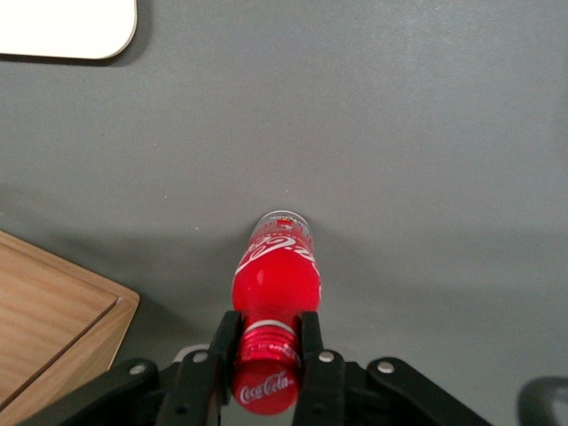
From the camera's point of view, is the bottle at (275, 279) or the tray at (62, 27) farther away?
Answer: the tray
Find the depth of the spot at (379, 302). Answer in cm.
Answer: 32.4 centimeters
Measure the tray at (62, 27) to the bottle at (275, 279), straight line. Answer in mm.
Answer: 263 millimeters
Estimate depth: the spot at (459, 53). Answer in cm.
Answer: 27.5 centimeters
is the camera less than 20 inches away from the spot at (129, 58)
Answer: yes
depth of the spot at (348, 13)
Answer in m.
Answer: 0.267 meters
